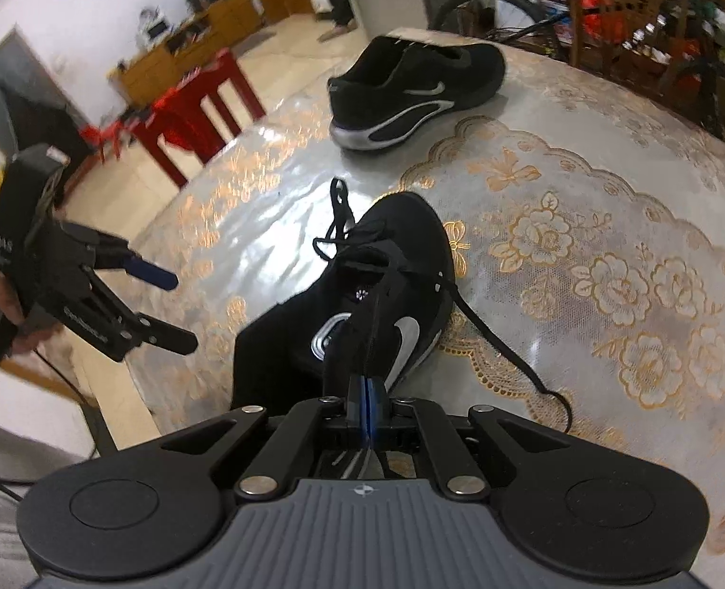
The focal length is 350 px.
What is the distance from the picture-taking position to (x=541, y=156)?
36.4cm

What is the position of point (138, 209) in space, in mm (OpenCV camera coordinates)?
(-1502, -571, 1985)

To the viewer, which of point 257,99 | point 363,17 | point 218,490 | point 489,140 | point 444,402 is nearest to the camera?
point 218,490

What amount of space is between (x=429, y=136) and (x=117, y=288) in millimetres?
514

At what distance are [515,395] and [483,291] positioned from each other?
0.324 ft

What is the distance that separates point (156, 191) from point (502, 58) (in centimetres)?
225.8

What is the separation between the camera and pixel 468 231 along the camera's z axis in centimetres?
34.2

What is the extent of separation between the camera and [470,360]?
0.933 ft

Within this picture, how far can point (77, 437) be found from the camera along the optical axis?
1.004m

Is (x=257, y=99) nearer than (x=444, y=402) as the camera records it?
No

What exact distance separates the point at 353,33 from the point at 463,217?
2.836m

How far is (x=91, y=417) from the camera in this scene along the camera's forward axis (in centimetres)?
118.5

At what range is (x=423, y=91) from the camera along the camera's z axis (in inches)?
15.16

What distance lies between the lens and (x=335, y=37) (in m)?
2.357

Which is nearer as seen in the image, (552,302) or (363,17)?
(552,302)

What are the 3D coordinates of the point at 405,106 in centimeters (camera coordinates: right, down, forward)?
(5.2, -23.1, 38.9)

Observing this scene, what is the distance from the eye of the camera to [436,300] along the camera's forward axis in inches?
10.59

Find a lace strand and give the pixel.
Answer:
[492,339]
